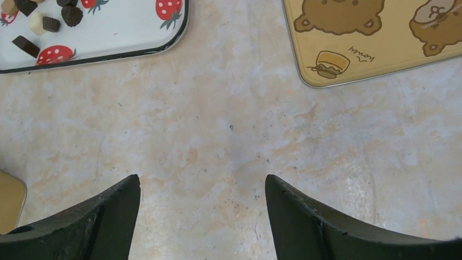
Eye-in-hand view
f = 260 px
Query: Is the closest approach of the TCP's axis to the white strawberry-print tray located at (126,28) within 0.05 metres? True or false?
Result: false
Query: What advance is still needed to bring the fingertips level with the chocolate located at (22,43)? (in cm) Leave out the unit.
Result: 27.8
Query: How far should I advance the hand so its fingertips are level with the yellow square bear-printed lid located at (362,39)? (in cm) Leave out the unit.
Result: 16.5
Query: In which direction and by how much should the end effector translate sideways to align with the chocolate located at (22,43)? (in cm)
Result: left by 27.2
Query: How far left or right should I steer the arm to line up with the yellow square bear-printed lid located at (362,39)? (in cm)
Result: right by 15.8
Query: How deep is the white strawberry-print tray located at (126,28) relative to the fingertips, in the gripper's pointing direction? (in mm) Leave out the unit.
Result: 269
